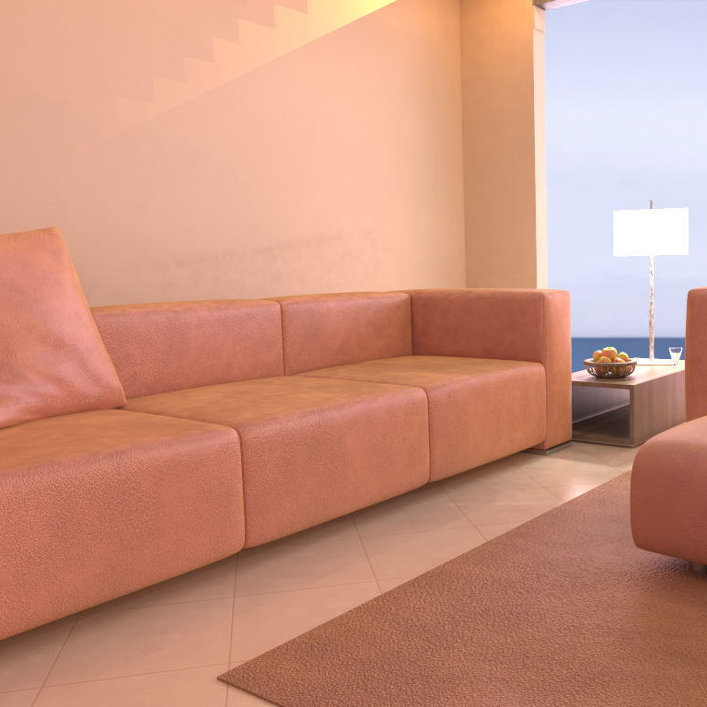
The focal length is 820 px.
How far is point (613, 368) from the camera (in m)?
3.572
